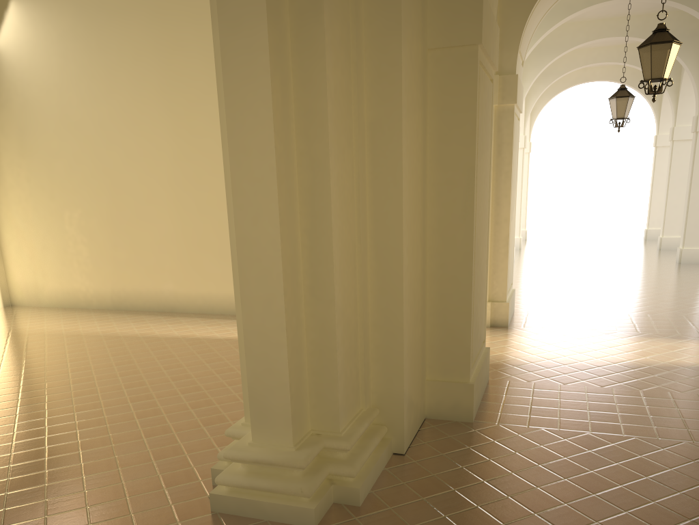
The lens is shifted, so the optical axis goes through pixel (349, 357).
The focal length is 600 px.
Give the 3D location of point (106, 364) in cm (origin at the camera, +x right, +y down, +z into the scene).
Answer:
(-359, 9, 883)

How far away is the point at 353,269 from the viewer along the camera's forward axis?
192 inches

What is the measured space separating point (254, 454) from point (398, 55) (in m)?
3.25

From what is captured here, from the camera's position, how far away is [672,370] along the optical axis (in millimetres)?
7682

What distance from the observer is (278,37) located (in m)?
3.92

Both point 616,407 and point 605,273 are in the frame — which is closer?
point 616,407

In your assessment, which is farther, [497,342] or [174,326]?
[174,326]

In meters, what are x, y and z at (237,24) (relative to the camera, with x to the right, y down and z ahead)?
(-0.72, -2.13, 3.84)

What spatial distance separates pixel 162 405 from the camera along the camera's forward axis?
7031mm

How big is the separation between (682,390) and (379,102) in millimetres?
4884

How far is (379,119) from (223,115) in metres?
1.23

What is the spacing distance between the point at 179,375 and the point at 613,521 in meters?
5.77

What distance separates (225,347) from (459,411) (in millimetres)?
4607

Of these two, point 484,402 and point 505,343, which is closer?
point 484,402

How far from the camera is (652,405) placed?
257 inches

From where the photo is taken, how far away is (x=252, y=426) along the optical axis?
463 cm

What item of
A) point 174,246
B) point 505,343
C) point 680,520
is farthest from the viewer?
point 174,246

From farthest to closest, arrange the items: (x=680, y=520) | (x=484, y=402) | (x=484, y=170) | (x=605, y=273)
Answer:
(x=605, y=273) > (x=484, y=402) > (x=484, y=170) > (x=680, y=520)

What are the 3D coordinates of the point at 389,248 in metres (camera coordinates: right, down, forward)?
(0.34, -0.92, 5.04)

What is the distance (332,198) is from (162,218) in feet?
28.3

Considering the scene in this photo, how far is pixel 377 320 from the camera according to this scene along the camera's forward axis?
5.25 m

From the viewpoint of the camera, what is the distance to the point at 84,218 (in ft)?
41.3

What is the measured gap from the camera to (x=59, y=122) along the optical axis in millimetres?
12173
